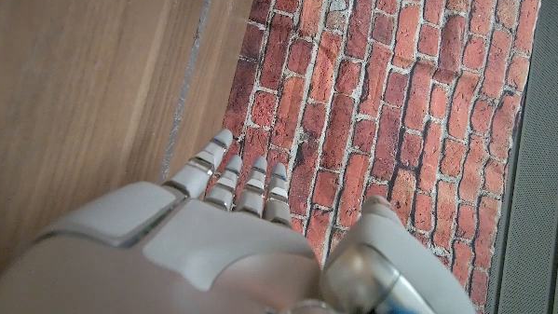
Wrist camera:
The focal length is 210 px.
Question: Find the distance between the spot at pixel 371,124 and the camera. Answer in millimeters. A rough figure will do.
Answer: 564 millimetres

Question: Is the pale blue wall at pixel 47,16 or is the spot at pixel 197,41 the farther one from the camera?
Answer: I can't tell, because I don't see any pale blue wall.

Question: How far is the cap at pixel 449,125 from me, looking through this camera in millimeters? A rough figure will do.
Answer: This photo doesn't show any cap.

